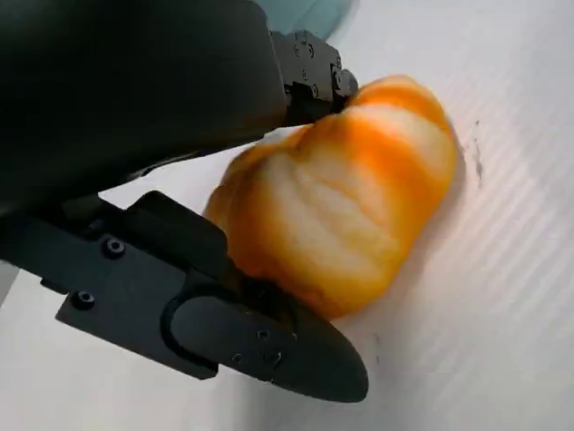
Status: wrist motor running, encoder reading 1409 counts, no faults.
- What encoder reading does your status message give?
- 1409 counts
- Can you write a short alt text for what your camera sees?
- A black robot gripper closes around a golden-brown, bread-like item on a white surface.
- What's the depth to the spot at 471,83?
- 144mm
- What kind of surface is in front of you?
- It is a white, mostly plain surface with a few small dark marks.
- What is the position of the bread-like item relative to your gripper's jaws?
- The bread-like item is between the two jaws of the gripper.
- In the actual world, the spot at 94,359 is how far from the bread roll at 351,207?
- 231mm
